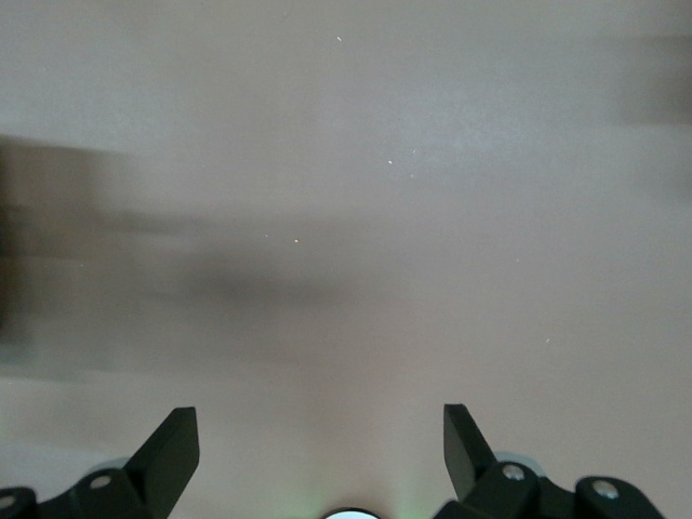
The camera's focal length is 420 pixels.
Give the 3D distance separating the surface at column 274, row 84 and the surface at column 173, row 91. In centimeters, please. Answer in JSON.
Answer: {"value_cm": 14.2}
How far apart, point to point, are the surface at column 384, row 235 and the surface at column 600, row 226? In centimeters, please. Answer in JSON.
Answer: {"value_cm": 29.2}
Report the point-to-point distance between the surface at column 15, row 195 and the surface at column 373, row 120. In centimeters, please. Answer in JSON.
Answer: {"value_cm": 54.8}
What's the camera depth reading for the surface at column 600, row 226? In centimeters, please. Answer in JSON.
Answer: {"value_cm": 56.2}
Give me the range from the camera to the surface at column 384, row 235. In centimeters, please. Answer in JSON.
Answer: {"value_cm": 59.0}
